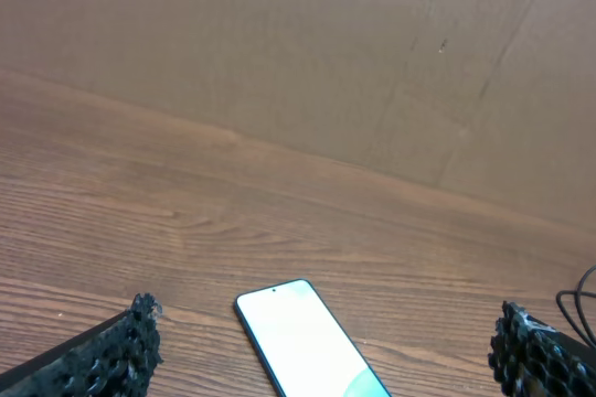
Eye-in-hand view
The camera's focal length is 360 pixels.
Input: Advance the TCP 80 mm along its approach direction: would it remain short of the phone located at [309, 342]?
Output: Yes.
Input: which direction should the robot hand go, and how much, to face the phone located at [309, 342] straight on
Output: Left by 17 mm / down by 158 mm.
